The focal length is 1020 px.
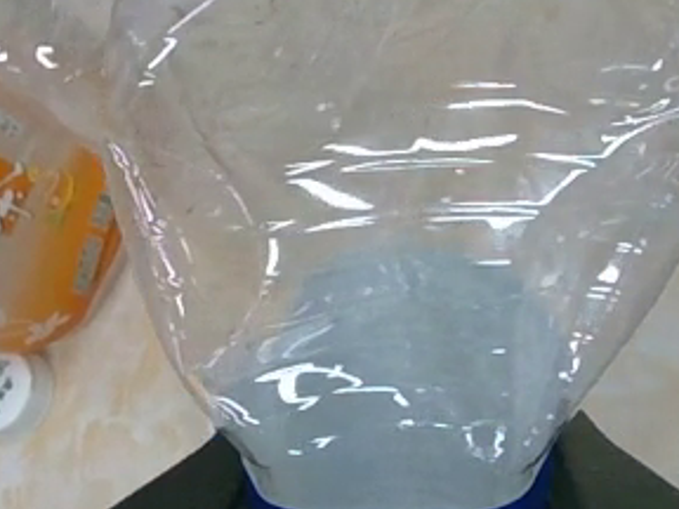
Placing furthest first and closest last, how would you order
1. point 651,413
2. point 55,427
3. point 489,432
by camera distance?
point 55,427 → point 651,413 → point 489,432

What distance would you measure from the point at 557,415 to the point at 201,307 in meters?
0.033

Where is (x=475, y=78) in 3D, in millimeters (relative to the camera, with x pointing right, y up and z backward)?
(12, 16, -90)

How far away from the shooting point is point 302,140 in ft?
0.297

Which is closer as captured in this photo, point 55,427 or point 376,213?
point 376,213

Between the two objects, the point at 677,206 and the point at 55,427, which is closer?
the point at 677,206

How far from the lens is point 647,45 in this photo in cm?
9.3

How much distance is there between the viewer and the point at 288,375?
8.7 cm

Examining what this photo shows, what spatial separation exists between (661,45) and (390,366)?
3.9 cm

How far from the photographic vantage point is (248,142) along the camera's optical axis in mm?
91

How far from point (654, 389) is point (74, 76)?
168 millimetres

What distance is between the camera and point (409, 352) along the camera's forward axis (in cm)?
8.6

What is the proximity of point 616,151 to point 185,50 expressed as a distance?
0.040 m

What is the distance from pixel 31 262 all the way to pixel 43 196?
0.82 inches

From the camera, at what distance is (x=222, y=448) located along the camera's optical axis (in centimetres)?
10.8

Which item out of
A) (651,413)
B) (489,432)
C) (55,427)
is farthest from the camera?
(55,427)

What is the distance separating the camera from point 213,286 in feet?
0.295

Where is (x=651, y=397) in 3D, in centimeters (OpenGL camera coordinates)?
(8.3, -3.8, -26.6)

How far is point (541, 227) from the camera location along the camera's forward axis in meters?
0.090

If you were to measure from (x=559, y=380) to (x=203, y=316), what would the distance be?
32 millimetres

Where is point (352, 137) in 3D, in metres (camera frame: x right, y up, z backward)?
(0.001, 0.010, -0.090)

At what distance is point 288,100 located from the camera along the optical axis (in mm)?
91
